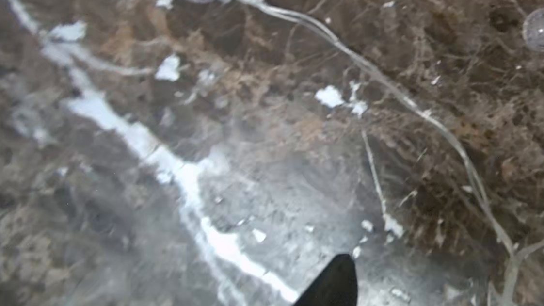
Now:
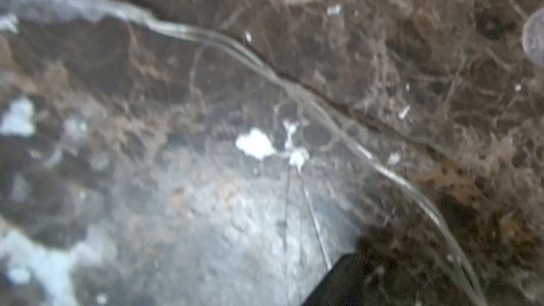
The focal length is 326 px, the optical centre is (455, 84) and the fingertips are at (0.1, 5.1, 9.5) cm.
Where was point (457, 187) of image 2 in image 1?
[471, 137]
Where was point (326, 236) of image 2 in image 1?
[376, 165]
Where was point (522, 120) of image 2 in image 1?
[521, 91]
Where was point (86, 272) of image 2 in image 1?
[208, 179]
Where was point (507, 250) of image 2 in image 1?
[506, 185]
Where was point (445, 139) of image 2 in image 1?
[464, 101]
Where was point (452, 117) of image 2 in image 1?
[470, 85]
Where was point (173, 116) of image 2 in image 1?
[273, 73]
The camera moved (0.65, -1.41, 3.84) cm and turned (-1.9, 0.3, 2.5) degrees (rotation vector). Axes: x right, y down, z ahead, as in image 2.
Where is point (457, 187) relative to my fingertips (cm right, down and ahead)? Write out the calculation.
In image 1: (471, 137)
Lens distortion: small
Corrected for the turn = (471, 137) rotated by (1.9, -0.3, -2.5) degrees = (471, 125)
Disparity in y = 125 - 187 = -62 px
Pixels from centre = 125 - 84 = 41 px
Depth = (focal length * move down - pixels from centre * move ahead) / disparity = (326 * (-1.41) - 41 * 3.84) / (-62) = (-459.66 - 157.44) / (-62) = -617.1 / (-62) = 10.0 cm
Right of the camera ≈ 0.1 cm
Down from the camera ≈ 2.9 cm
Offset = (right, down, depth) - fingertips = (0.1, 2.9, 10.0) - (0.1, 5.1, 9.5) = (0.0, -2.2, 0.5) cm
Between the fingers? maybe
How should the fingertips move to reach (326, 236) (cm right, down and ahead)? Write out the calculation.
In image 1: (376, 165)
Lens distortion: small
Corrected for the turn = (376, 165) rotated by (1.9, -0.3, -2.5) degrees = (378, 157)
Disparity in y = 157 - 236 = -79 px
Pixels from centre = 157 - 84 = 73 px
Depth = (focal length * move down - pixels from centre * move ahead) / disparity = (326 * (-1.41) - 73 * 3.84) / (-79) = (-459.66 - 280.32) / (-79) = -739.98 / (-79) = 9.4 cm
Right of the camera ≈ -3.7 cm
Down from the camera ≈ 4.1 cm
Offset = (right, down, depth) - fingertips = (-3.7, 4.1, 9.4) - (0.1, 5.1, 9.5) = (-3.8, -1.0, -0.1) cm
Between the fingers? maybe
